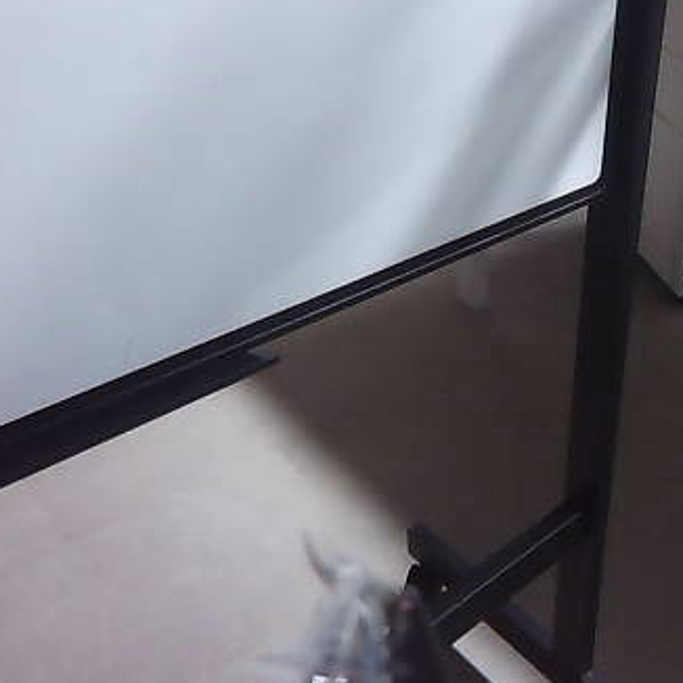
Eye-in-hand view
**Question:** What's the lateral misalignment of the whiteboard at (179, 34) relative to the jaws? Spell it out.
**Answer:** Left by thirteen centimetres.

**Question:** Camera distance of the whiteboard? Spell it out.
**Answer:** Forty-five centimetres.

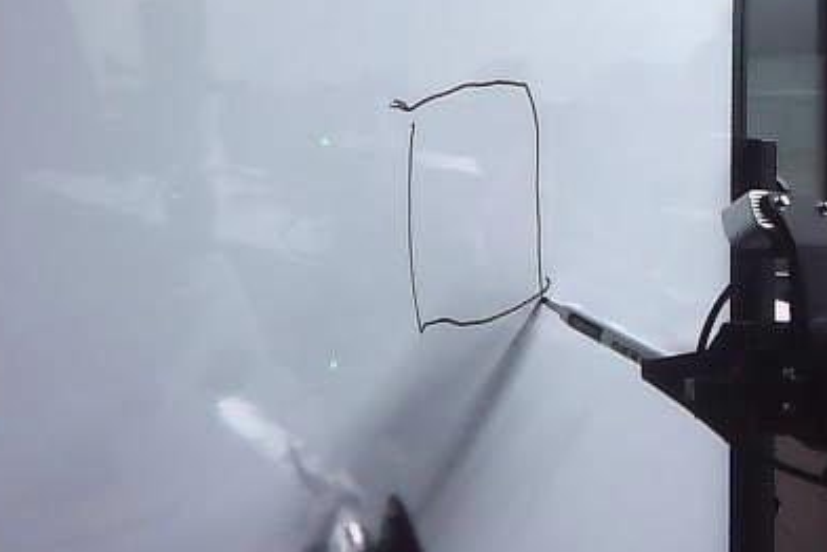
**Question:** What's the lateral misalignment of the whiteboard at (97, 32) relative to the jaws? Spell it out.
**Answer:** Left by sixteen centimetres.

**Question:** Camera distance of the whiteboard at (97, 32)? Spell it out.
**Answer:** Forty-four centimetres.

